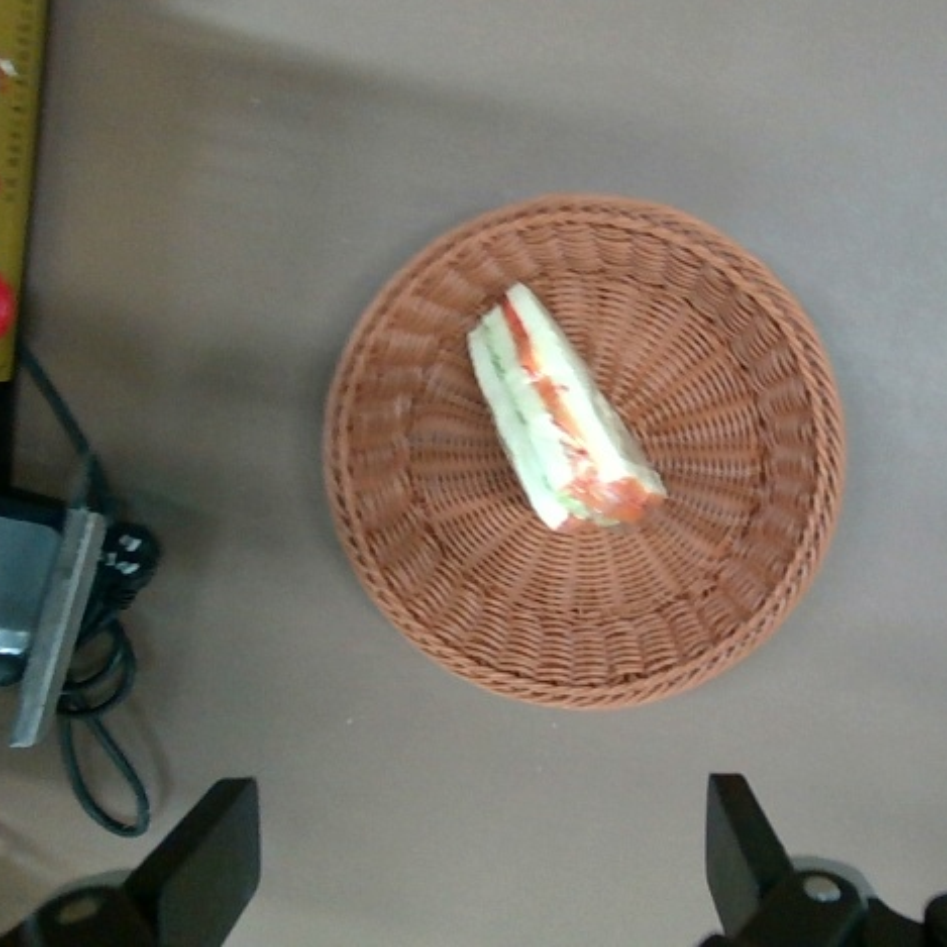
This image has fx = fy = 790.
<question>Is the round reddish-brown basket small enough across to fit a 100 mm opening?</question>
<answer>no</answer>
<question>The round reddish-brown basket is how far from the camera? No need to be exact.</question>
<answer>475 mm</answer>
